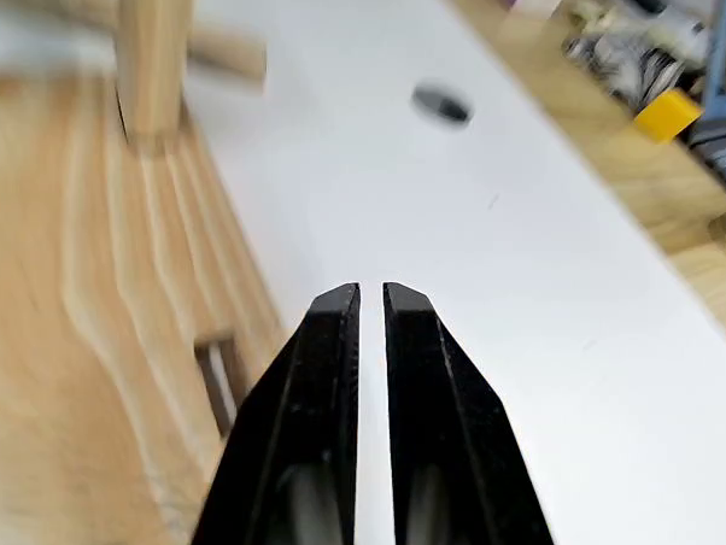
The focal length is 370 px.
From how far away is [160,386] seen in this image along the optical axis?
0.445ft

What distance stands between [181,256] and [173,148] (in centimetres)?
6.8

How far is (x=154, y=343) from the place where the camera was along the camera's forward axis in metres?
0.143

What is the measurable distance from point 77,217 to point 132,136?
53mm

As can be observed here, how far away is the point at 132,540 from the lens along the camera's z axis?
0.367 feet

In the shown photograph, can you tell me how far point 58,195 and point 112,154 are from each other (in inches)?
1.31

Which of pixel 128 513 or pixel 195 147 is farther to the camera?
pixel 195 147

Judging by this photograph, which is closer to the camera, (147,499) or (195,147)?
(147,499)

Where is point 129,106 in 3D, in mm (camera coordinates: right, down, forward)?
(-114, -81, 181)

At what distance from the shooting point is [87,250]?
0.505ft

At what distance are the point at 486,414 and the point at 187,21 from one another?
193 mm

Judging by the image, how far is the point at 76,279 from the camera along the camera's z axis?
5.77 inches

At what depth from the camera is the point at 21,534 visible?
0.105 m

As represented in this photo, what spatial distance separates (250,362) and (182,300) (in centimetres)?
3.9

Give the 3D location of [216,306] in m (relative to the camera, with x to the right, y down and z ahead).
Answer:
(-0.063, 0.015, 0.158)

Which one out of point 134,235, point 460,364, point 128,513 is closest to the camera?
point 460,364

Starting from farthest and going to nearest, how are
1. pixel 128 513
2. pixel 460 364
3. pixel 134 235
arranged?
pixel 134 235
pixel 128 513
pixel 460 364

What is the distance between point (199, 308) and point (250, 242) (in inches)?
1.66

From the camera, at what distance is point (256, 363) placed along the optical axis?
0.496 feet

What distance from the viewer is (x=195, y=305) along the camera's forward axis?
0.512ft

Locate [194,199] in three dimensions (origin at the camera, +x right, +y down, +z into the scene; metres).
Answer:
(-0.084, -0.036, 0.184)

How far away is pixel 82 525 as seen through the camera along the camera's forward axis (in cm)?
11.0

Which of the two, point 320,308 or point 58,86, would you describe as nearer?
point 320,308
